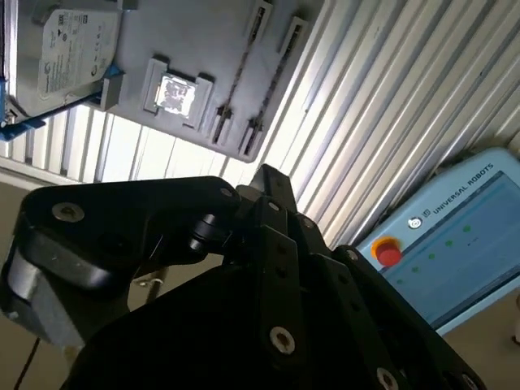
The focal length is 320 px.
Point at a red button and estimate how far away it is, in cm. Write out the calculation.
Position in the image: (388, 255)
Endpoints: (382, 243), (393, 265)
Apparent size = √((393 - 382)² + (265 - 243)²) = 25 px
Actual size ≈ 3.1 cm
Distance from the camera = focal length × actual size / apparent size = 320 × 3.1 / 25 = 39.7 cm
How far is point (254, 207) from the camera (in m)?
0.119
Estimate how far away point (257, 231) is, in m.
0.098
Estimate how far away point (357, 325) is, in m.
0.074
